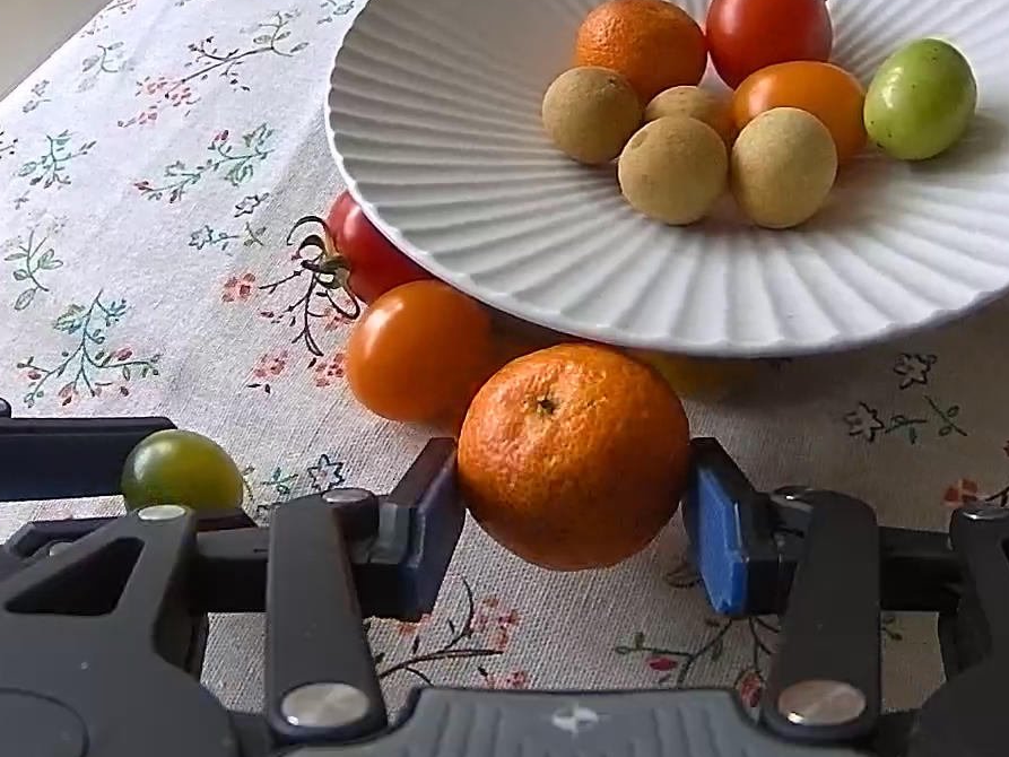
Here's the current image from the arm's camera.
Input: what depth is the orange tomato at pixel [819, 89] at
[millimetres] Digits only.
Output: 204
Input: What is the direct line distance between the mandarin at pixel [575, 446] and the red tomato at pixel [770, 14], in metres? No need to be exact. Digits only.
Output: 0.15
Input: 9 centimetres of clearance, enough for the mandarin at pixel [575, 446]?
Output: Yes.
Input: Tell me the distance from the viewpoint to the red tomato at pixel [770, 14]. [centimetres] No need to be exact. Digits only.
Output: 22
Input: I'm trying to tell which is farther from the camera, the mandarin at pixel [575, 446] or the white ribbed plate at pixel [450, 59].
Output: white ribbed plate
